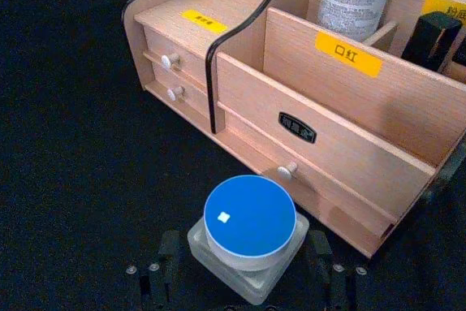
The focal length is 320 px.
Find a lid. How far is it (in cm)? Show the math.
Pixel: (249, 213)
Edges: (204, 216), (295, 216)
Size in pixels = 295 - 204 = 91 px
Actual size ≈ 5.2 cm
Distance from the camera = focal length · actual size / size in pixels = 320 · 5.2 / 91 = 18.3 cm
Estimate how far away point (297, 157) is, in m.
0.229
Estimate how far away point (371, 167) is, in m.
0.183
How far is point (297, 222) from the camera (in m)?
0.202
